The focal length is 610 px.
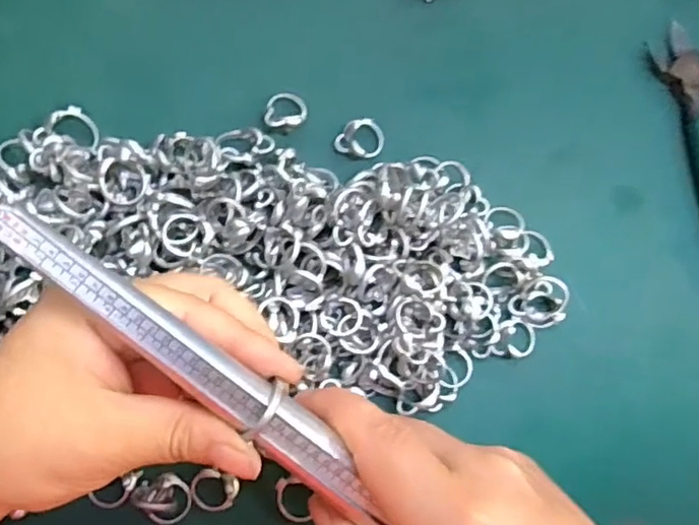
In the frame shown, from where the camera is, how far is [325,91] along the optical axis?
0.328 m

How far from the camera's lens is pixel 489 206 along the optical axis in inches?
12.77

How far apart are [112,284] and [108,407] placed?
40mm

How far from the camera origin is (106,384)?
7.39 inches

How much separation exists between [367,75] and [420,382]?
0.163 m

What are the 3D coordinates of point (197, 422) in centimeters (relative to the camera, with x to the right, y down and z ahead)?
(-4.9, 5.2, 19.1)

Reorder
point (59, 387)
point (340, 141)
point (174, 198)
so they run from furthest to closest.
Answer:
1. point (340, 141)
2. point (174, 198)
3. point (59, 387)

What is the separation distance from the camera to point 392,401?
295 mm

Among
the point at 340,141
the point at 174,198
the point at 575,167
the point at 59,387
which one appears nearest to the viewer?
the point at 59,387

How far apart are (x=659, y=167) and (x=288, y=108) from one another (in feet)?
0.673

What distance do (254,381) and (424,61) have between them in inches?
8.48

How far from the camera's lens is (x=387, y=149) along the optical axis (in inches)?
12.76

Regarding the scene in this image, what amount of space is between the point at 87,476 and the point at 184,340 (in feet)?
0.177

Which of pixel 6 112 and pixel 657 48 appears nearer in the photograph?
pixel 6 112

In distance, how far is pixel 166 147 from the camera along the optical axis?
0.286 meters

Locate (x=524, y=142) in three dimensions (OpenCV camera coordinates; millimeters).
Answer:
(92, -62, 337)

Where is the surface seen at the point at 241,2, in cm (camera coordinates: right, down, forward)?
(-5.7, -13.4, 32.2)

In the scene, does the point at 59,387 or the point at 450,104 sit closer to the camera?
the point at 59,387

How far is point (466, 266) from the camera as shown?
306 millimetres

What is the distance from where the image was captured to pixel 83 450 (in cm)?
18.0

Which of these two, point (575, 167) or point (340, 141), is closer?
point (340, 141)

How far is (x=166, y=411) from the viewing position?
0.627 feet

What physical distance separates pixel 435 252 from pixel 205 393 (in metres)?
0.155
